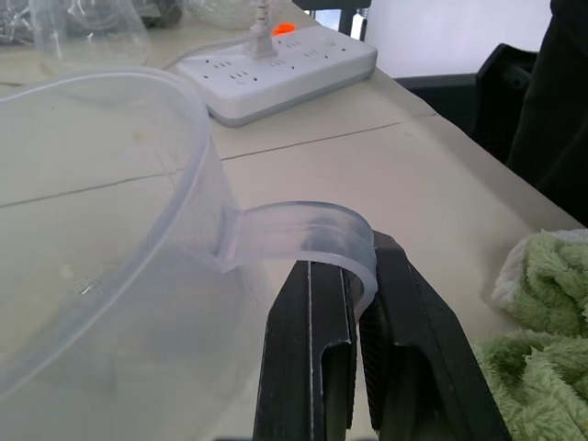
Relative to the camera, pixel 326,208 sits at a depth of 8.0 centimetres.
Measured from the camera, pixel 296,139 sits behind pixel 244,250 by 22.2 centimetres.
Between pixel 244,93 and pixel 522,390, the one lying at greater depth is pixel 244,93.
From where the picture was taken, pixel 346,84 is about 37.4 centimetres away.
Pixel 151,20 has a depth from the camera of 41.9 centimetres.
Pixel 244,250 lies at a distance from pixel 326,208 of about 2.0 centimetres.
